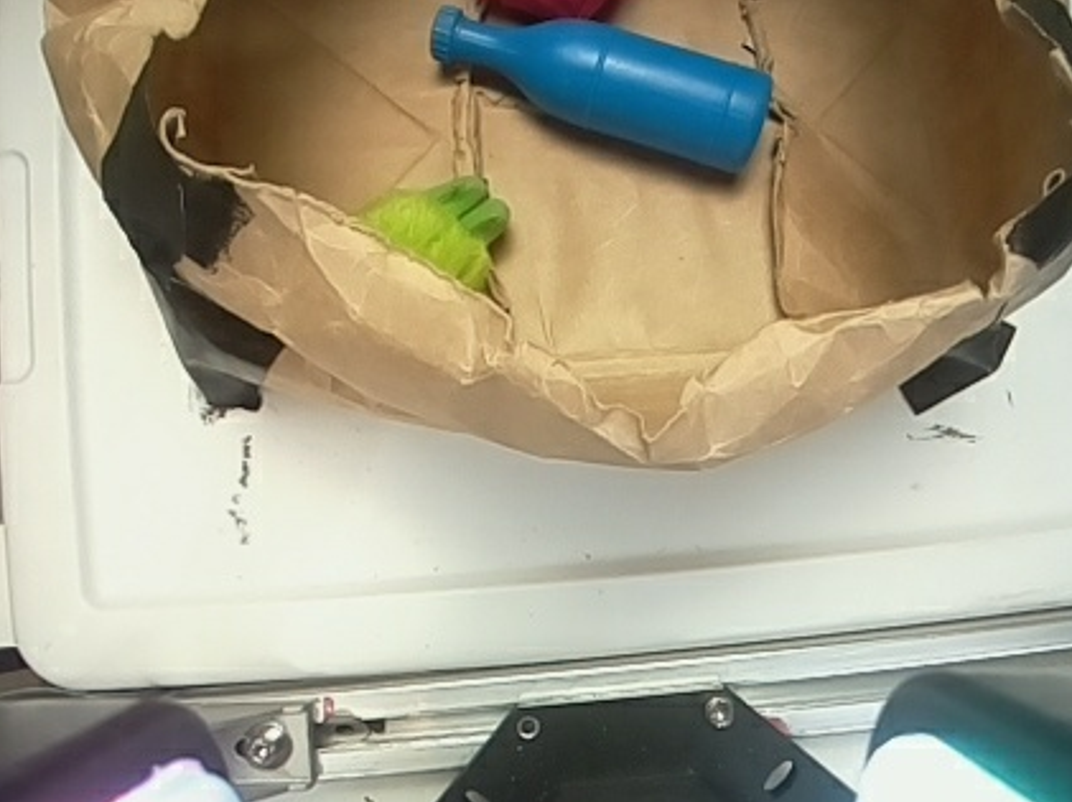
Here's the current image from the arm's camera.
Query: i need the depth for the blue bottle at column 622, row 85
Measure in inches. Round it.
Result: 10 in
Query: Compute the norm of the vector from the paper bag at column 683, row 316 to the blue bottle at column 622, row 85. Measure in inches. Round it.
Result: 3 in
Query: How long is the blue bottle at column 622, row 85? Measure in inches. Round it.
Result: 4 in
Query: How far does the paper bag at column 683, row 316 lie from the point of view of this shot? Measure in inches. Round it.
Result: 11 in
